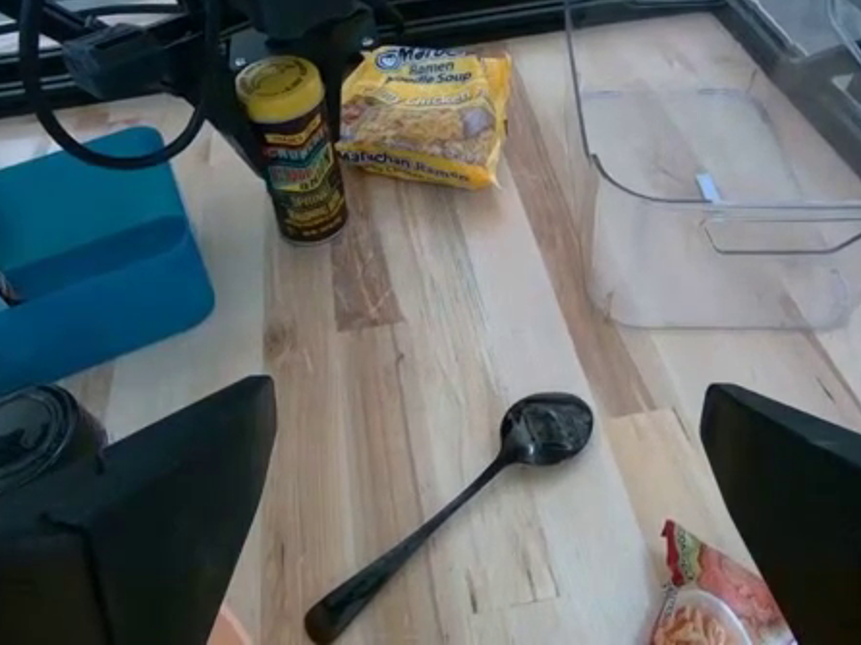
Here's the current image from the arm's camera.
<question>Sideways and up-down adjustment to point the claw at the yellow noodle packet at (425, 114) in centimetres?</question>
<answer>You'd go 1.8cm left and 2.4cm up.</answer>
<question>I need the offset from my fingertips to the yellow lid at (280, 91) along my own left/right, up/down and forward/back axes. Report lengths in centimetres.</question>
<answer>9.4cm left, 4.3cm up and 25.8cm forward in the hand's frame.</answer>
<question>gripper pushed 23cm where it points... still short of the yellow noodle packet at (425, 114)? Answer yes or no.</question>
<answer>Yes.</answer>
